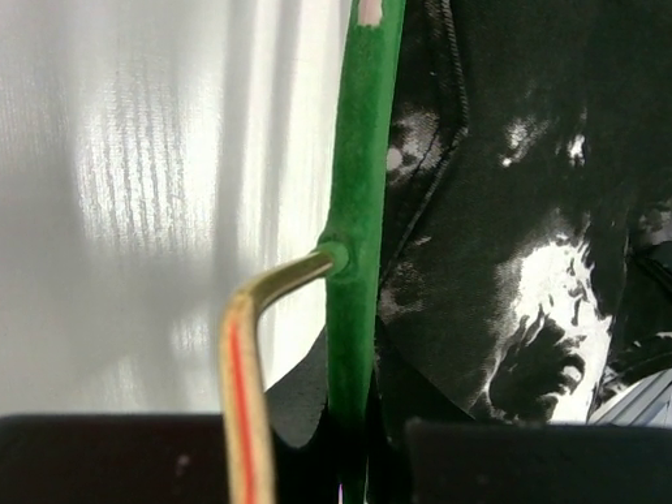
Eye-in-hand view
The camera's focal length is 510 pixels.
Prompt: am i right that the point at [481, 151] is further from camera than the point at [606, 166]
Reply YES or NO.
Response: NO.

Prompt: Checking: how far is the point at [602, 99] from my camera right now (inches)? Tell me briefly.
Response: The point at [602, 99] is at a depth of 8.3 inches.

Prompt: Does the point at [124, 271] lie beyond 3.4 inches of the camera? Reply YES or NO.
Response: YES.

Prompt: If you measured straight from the point at [94, 289] to the point at [124, 271] with a ruler, what would you get (inches)? Use a full sentence.
Response: The point at [94, 289] and the point at [124, 271] sit about 0.3 inches from each other.

Prompt: how far is the point at [602, 99] from the point at [65, 236] in real life
In inches, please. Use a full sentence.
Response: The point at [65, 236] and the point at [602, 99] are 8.1 inches apart.

Prompt: Depth estimate for the point at [65, 236], please. In inches, please. Use a full sentence.
Response: The distance between the camera and the point at [65, 236] comes out to 4.3 inches.

